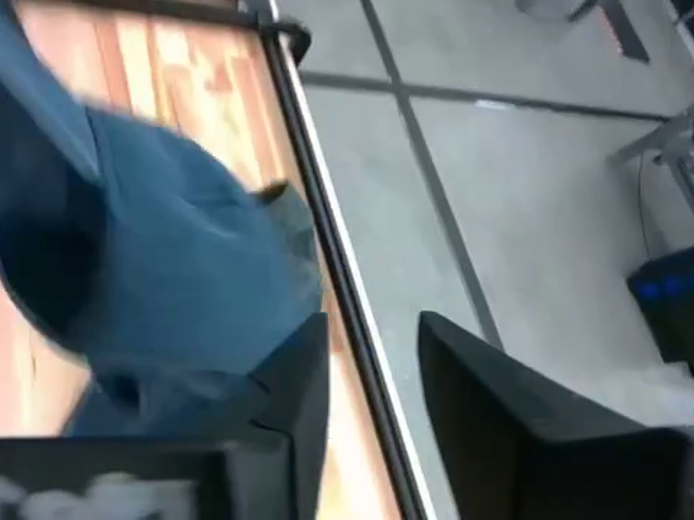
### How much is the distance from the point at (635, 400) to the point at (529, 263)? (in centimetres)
78.0 cm.

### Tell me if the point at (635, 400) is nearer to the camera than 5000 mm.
Yes.

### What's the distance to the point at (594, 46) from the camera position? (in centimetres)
343.2 cm.

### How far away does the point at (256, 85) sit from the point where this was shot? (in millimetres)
616 mm.

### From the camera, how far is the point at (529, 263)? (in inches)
84.6 in.

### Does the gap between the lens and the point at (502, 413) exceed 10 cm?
No.

